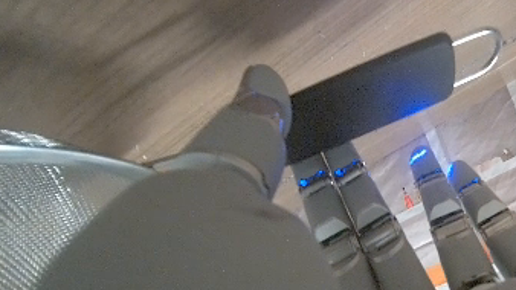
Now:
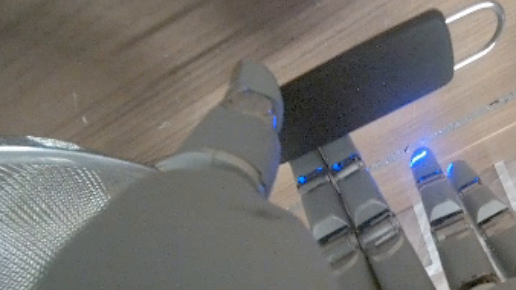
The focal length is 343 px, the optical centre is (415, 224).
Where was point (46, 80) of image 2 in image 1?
[116, 143]
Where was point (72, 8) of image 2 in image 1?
[131, 100]
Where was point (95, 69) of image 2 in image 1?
[150, 127]
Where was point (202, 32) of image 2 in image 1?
[228, 83]
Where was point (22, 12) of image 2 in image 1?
[97, 113]
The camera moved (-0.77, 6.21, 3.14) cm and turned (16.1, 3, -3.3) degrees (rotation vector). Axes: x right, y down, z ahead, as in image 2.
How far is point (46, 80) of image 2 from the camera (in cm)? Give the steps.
In image 1: (116, 143)
Lens distortion: small, but non-square pixels can throw off triangulation
Depth by eye ~ 15.4 cm
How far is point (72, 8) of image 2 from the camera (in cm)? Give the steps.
In image 1: (131, 100)
Lens distortion: small, but non-square pixels can throw off triangulation
Depth by eye ~ 13.4 cm
